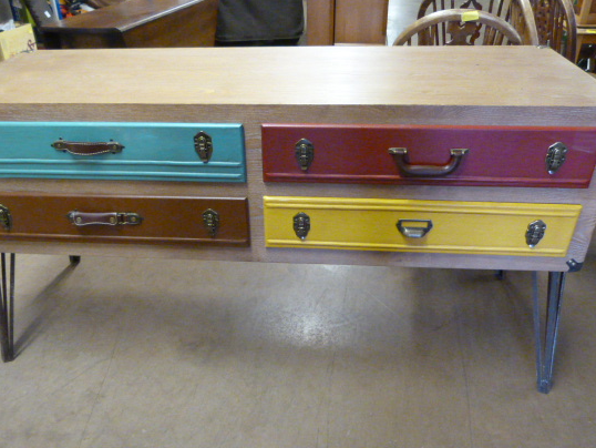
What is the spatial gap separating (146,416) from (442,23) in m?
1.68

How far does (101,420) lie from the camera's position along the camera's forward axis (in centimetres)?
126

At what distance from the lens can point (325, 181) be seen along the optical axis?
3.63ft

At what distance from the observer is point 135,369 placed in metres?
1.42

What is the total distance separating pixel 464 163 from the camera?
1.06 meters

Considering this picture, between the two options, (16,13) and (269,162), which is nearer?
(269,162)

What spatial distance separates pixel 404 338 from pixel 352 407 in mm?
308

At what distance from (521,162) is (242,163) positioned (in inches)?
22.4

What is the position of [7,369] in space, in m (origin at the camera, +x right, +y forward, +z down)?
(-0.82, 1.41, 0.41)

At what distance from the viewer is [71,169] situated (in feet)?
3.73

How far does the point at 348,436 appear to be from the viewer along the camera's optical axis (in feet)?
4.04

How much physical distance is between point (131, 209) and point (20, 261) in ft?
3.32

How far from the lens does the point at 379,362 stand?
1.44 m

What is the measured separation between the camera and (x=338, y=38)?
4.18 m

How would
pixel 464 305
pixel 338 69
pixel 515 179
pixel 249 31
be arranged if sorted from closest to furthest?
pixel 515 179, pixel 338 69, pixel 464 305, pixel 249 31

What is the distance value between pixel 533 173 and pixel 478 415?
0.61 metres

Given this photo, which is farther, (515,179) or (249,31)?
(249,31)

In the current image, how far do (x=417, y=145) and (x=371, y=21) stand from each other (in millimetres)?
3338

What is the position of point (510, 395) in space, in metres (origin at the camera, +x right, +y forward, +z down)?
(0.54, 1.34, 0.44)

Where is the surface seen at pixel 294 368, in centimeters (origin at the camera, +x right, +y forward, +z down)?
(-1, 142, 40)

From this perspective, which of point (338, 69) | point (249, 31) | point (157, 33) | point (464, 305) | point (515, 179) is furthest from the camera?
point (249, 31)

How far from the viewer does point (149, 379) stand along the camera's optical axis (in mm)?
1385
